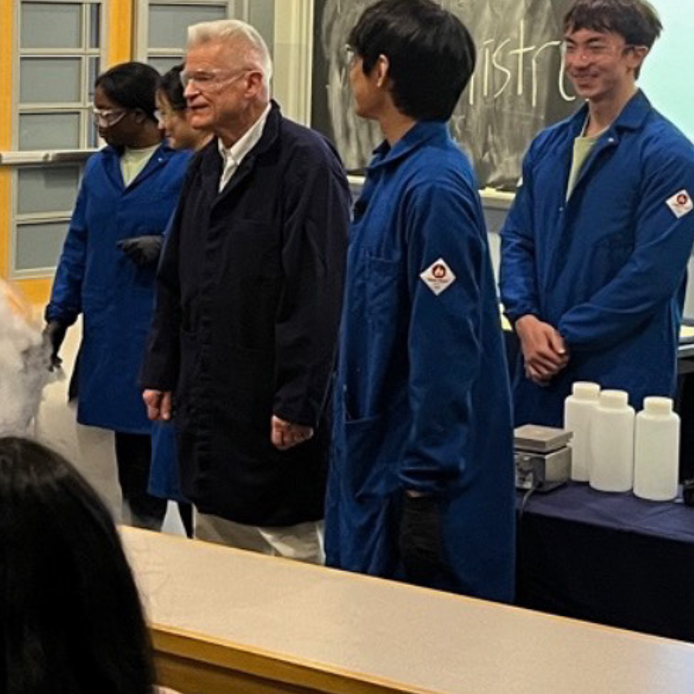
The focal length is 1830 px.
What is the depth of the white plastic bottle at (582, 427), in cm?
355.9
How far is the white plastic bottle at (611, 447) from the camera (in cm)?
347.7
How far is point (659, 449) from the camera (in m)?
3.422
